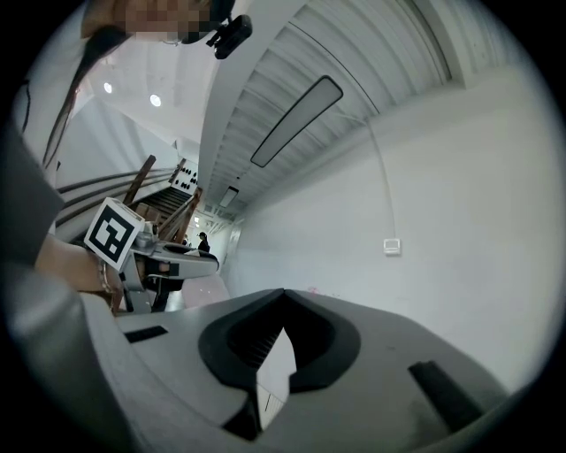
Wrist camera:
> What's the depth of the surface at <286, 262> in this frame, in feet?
4.5
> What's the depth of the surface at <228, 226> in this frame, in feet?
15.1
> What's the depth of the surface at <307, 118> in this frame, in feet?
2.9
